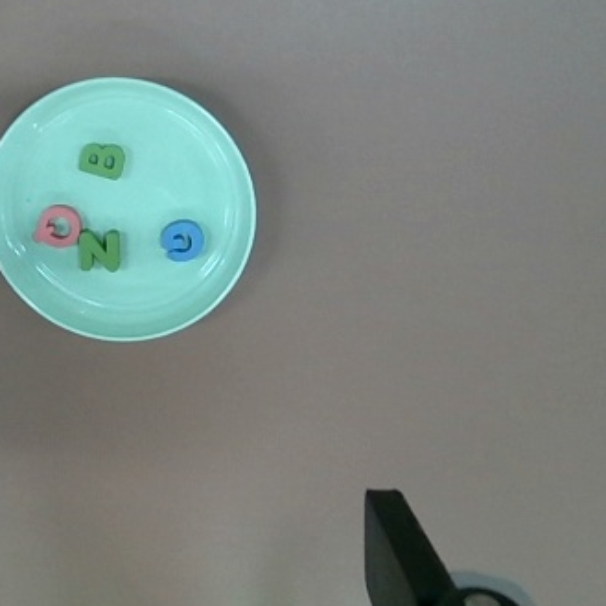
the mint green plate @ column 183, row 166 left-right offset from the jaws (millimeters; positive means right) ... 1
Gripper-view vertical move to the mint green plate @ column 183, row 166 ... up
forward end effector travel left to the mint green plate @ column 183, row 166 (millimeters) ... 376
